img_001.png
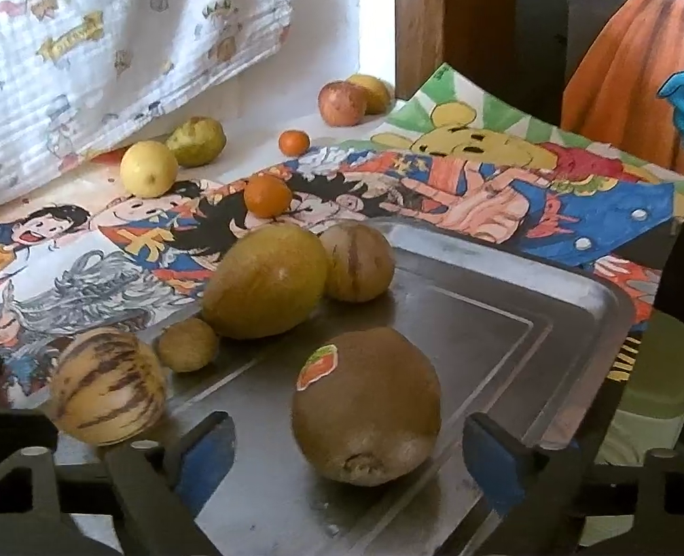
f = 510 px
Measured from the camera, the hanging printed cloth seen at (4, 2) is 326 millimetres away.
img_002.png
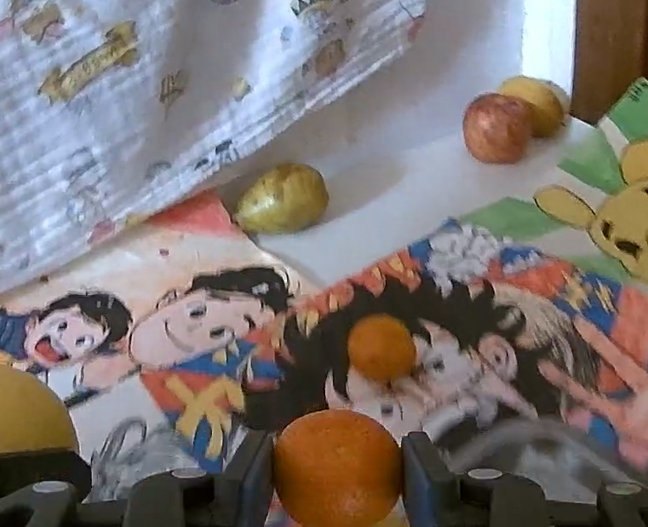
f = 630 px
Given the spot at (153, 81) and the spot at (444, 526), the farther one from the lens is the spot at (153, 81).
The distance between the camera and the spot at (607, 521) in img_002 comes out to 78 millimetres.
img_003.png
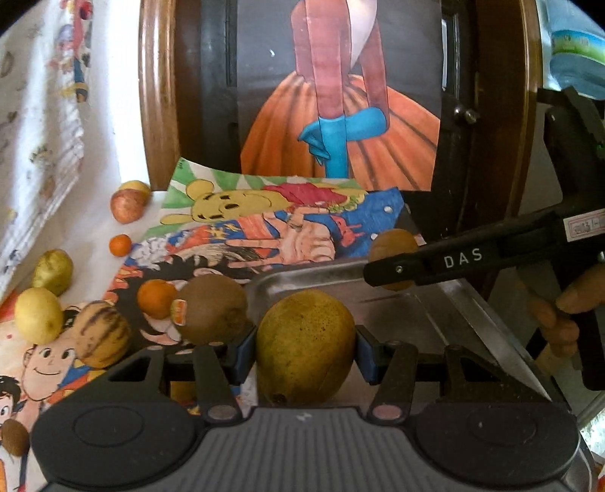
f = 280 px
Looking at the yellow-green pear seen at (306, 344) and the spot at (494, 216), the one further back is the spot at (494, 216).
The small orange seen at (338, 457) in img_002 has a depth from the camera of 133 millimetres.
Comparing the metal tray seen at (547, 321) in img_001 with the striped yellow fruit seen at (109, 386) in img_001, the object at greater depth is the metal tray.
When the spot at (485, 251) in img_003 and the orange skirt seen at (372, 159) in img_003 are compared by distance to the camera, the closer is the spot at (485, 251) in img_003.
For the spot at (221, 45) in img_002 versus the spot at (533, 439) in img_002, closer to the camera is the spot at (533, 439) in img_002.
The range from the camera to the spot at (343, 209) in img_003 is 348 millimetres.
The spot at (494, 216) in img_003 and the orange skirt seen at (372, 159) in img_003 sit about 412 millimetres from each other.
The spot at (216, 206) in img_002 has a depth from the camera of 500 millimetres.
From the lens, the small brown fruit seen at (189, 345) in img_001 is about 238 millimetres away.
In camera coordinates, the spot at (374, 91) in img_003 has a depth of 654 millimetres.
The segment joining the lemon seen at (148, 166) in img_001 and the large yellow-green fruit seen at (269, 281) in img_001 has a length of 250 millimetres.
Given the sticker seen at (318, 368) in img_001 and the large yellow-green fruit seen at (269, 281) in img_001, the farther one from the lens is the large yellow-green fruit.
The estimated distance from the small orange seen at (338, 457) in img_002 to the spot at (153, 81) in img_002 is 335 millimetres.
